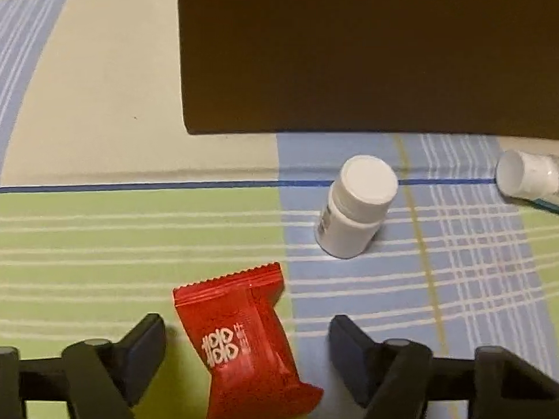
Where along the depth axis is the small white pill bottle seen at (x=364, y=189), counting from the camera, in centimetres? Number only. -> 16
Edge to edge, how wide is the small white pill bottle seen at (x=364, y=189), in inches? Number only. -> 1
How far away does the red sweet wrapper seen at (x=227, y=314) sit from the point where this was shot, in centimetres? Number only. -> 16
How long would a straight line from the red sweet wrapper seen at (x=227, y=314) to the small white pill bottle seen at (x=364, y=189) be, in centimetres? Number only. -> 7
